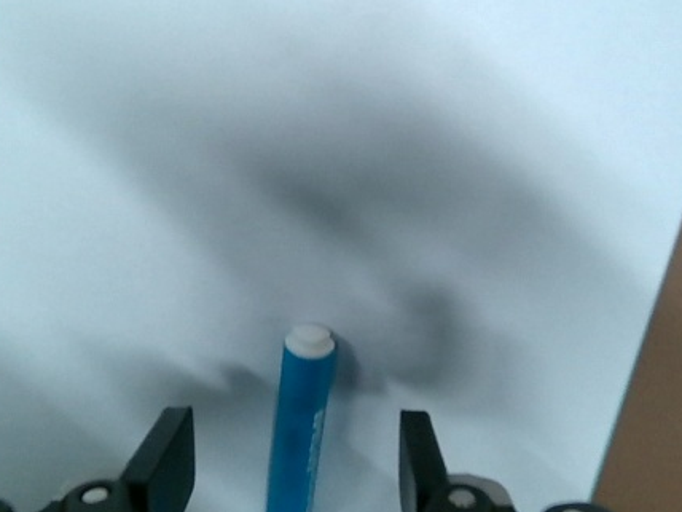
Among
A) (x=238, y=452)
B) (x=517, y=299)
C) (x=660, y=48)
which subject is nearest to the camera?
(x=660, y=48)

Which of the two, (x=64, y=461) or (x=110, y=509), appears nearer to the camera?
(x=110, y=509)

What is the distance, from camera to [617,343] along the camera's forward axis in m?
0.19

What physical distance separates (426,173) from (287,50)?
0.175 ft

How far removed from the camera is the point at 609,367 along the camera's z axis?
0.19m

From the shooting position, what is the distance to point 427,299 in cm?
19.1

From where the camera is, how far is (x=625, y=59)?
16.7 centimetres

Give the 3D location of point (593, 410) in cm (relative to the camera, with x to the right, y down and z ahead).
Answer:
(8.0, 4.9, 19.8)

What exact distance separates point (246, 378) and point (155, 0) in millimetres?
119

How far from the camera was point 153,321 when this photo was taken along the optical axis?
199 mm

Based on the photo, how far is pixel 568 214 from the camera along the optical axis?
0.594ft

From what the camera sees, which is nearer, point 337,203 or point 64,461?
point 337,203

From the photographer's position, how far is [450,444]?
0.672 feet

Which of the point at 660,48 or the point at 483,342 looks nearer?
the point at 660,48

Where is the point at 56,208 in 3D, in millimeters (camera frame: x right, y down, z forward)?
(-89, -15, 191)

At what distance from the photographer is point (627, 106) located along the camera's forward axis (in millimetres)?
171

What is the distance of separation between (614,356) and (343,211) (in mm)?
95

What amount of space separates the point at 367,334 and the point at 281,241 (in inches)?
1.56

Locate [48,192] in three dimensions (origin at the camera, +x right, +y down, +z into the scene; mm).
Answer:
(-91, -20, 190)

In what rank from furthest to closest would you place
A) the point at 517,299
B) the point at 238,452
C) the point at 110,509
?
the point at 238,452 → the point at 517,299 → the point at 110,509

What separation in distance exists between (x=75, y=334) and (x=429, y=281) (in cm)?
11.6

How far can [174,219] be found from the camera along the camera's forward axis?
0.621ft
